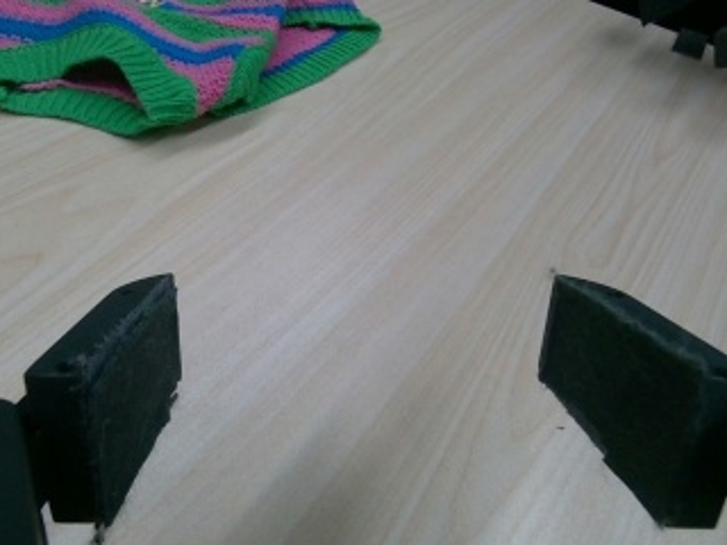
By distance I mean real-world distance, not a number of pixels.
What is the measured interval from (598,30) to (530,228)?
9.95 inches

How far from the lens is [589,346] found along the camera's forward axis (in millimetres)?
87

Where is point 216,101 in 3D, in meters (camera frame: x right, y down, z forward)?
(-0.068, -0.079, 0.222)

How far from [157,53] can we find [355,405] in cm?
18.1

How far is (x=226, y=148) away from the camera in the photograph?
226mm

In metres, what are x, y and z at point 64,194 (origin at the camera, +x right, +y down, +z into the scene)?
(-0.123, -0.032, 0.191)

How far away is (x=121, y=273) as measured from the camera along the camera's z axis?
172 mm

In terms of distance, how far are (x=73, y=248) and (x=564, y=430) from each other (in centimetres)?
18.5

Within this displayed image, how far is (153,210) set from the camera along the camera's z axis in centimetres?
19.5

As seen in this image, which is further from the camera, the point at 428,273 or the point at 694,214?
the point at 694,214

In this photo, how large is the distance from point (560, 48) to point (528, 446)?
30.1 centimetres

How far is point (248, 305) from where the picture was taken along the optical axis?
17.5 centimetres

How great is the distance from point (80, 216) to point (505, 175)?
0.195 metres

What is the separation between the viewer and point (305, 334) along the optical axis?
0.172 meters

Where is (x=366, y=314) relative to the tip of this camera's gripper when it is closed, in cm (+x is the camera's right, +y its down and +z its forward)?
(0.1, 0.9, 6.9)

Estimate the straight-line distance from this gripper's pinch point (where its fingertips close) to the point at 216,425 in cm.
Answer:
6.8

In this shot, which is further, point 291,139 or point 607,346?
point 291,139

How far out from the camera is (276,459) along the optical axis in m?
0.143

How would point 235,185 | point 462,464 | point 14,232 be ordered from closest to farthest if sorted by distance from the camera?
point 462,464 → point 14,232 → point 235,185

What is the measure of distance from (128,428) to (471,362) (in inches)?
5.09

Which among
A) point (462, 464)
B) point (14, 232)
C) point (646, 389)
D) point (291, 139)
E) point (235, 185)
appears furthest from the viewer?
point (291, 139)

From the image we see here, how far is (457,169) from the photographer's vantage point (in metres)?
0.248

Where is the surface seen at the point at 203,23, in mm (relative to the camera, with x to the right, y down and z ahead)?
(-86, -133, 255)

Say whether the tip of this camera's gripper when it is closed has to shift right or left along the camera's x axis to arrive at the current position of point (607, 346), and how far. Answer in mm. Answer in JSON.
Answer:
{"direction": "right", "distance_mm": 39}

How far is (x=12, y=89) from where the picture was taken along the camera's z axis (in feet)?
0.719

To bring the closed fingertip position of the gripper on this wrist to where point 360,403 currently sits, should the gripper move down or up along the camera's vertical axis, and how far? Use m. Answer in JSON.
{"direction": "down", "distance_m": 0.036}

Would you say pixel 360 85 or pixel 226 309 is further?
pixel 360 85
